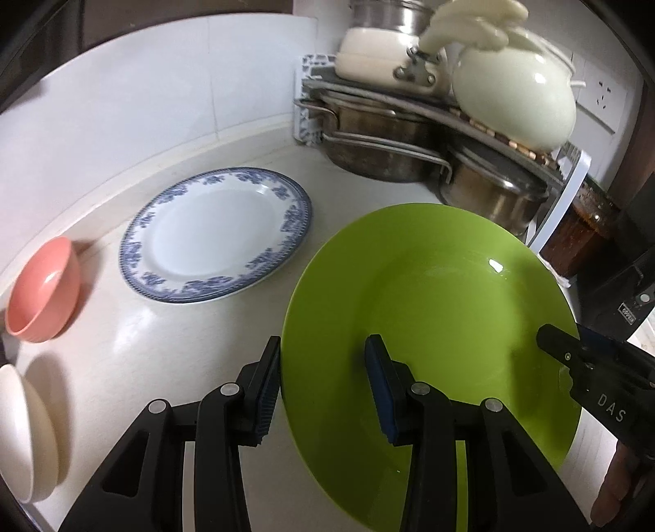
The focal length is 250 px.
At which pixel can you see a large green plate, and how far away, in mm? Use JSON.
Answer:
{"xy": [434, 327], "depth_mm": 130}

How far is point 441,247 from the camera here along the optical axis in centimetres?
15.0

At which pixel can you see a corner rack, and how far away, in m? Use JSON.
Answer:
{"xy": [393, 102], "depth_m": 0.222}

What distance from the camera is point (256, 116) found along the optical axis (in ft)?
1.007

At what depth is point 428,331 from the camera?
12.9 cm

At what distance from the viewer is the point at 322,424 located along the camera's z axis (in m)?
0.089

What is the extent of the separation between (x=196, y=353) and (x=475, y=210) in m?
0.315

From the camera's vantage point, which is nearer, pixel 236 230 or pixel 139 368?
pixel 139 368

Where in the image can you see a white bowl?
(25, 434)

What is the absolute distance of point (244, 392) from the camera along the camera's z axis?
7.4 centimetres

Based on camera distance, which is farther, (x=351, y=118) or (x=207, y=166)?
(x=207, y=166)

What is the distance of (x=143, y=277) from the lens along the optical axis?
18.3 centimetres

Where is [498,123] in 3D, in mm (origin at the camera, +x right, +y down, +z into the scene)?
(162, -144, 160)

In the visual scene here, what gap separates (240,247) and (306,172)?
0.522ft

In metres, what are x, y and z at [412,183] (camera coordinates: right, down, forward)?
(0.123, -0.133, 0.323)

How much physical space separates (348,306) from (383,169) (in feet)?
0.794

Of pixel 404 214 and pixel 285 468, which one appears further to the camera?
pixel 404 214

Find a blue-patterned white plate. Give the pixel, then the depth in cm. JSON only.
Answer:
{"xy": [217, 233], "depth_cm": 23.3}

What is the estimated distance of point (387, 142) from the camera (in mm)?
252

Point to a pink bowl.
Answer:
[45,291]

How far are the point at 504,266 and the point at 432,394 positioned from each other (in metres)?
0.132

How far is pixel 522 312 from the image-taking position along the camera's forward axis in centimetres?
13.4
